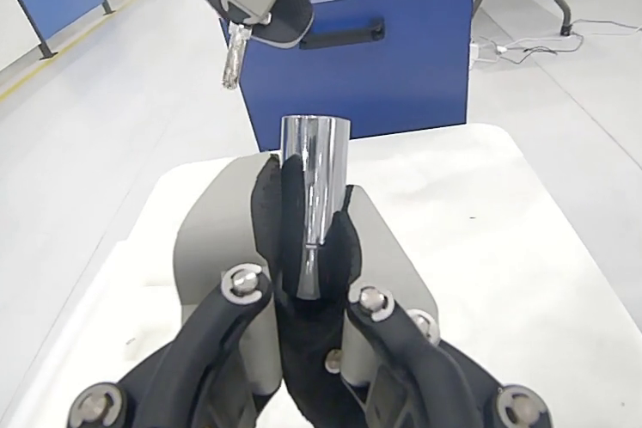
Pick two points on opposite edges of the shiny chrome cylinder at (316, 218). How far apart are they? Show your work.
Actual size ≈ 5.1 cm
Endpoints: (316, 115), (316, 297)
Size in pixels = 297 - 115 = 182 px
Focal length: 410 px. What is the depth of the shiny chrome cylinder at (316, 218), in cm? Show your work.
Depth = focal length × actual size / size in pixels = 410 × 5.1 / 182 = 11.5 cm
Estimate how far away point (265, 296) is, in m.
0.087
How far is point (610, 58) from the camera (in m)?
2.009
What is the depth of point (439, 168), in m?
0.616
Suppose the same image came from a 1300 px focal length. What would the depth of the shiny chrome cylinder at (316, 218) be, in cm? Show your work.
Depth = focal length × actual size / size in pixels = 1300 × 5.1 / 182 = 36.4 cm
